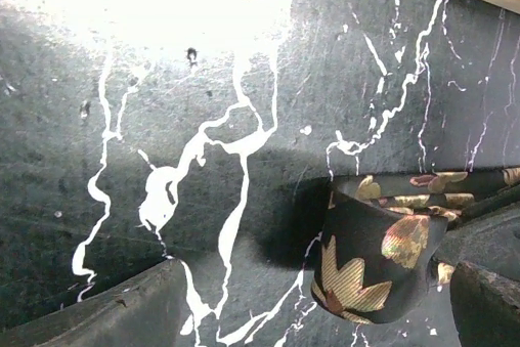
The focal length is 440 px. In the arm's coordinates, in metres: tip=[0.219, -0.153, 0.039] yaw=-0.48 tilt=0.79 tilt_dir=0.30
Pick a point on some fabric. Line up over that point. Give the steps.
Fabric: pixel (399, 221)
Spot straight below the gripper: (275, 242)
Offset right in the image ≈ 0.022 m
Offset up in the image ≈ 0.017 m
Image right, in the arm's axes = (cos(yaw), sin(yaw)) = (cos(-0.48), sin(-0.48)) = (0.887, -0.462)
Image up, in the arm's axes = (-sin(yaw), cos(yaw)) = (0.462, 0.887)
Move = offset right · image right + offset up · image up = 0.022 · (0.887, -0.462) + 0.017 · (0.462, 0.887) = (0.027, 0.005) m
New position = tip + move = (0.219, -0.153) + (0.027, 0.005) = (0.246, -0.148) m
Length of the move = √(0.027² + 0.005²) = 0.027 m
Lined up to begin with (within 0.02 m)? 0.027 ≥ 0.02, so no
